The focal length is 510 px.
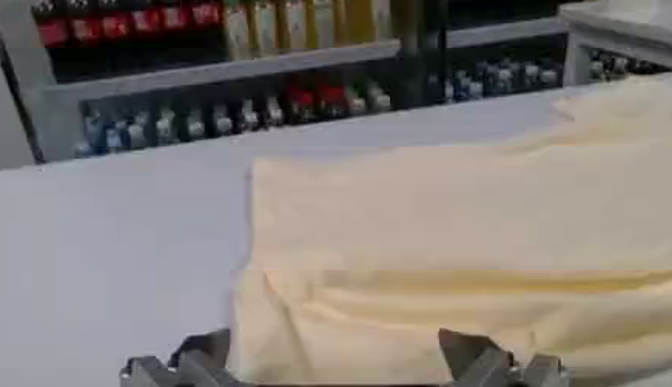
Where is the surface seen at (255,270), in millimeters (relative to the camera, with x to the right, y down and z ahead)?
(-53, 50, 328)

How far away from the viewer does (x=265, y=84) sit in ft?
4.928

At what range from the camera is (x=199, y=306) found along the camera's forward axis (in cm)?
30.3

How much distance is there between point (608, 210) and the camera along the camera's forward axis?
37.4 cm

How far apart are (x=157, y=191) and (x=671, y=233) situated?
39.7 centimetres

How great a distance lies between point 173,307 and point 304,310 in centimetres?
8.2

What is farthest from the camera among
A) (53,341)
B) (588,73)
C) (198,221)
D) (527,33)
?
(527,33)

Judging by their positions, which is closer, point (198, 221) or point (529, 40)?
point (198, 221)

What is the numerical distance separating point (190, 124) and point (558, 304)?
121.9 centimetres

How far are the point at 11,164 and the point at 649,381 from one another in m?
2.098

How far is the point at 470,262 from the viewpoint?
32.3cm

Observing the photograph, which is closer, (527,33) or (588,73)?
(588,73)

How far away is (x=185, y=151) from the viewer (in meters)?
0.533

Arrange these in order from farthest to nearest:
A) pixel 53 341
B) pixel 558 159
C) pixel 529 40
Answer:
pixel 529 40 → pixel 558 159 → pixel 53 341

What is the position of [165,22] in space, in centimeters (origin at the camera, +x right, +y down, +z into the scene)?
(-40.8, -40.8, 120.5)

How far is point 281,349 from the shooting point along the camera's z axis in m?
0.260

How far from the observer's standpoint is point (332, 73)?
149.9 centimetres

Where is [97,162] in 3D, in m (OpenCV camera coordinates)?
(-0.253, -0.033, 0.526)

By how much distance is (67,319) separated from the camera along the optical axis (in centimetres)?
29.8

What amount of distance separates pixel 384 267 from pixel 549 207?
0.146 meters

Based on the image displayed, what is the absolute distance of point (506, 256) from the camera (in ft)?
1.074

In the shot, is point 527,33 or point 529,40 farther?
point 529,40

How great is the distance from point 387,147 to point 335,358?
28.8 centimetres
